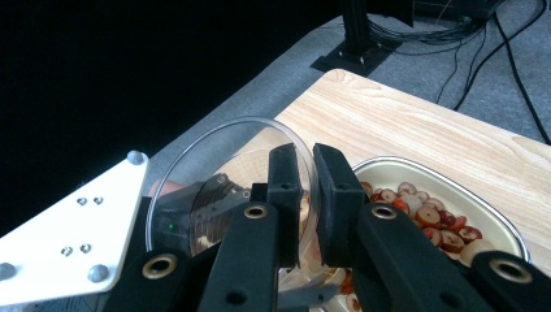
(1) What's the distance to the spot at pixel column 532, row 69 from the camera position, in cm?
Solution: 109.5 cm.
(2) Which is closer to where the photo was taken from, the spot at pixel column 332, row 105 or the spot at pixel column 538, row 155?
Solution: The spot at pixel column 538, row 155 is in front.
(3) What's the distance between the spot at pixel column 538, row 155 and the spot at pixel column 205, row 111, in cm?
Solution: Somewhere around 121.2 cm.
